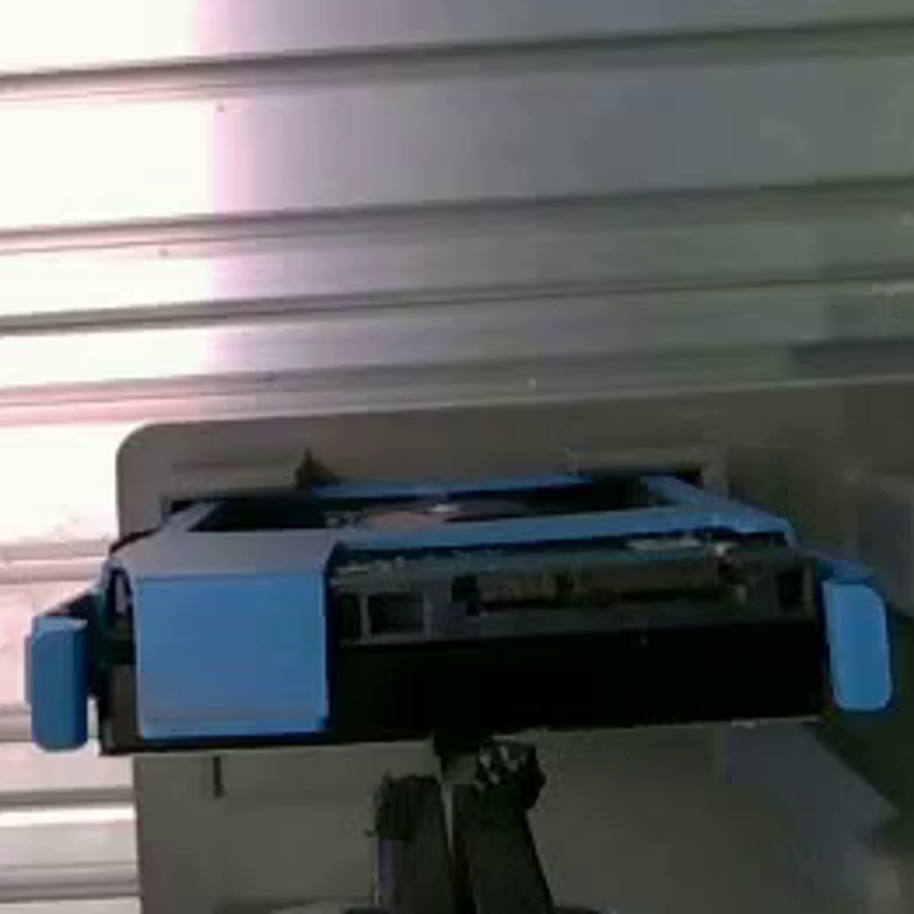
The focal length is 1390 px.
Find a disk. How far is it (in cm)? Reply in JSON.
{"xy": [457, 607], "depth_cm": 19.1}
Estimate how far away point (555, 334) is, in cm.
34.5
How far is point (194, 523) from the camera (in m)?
0.260
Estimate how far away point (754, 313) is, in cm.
34.4
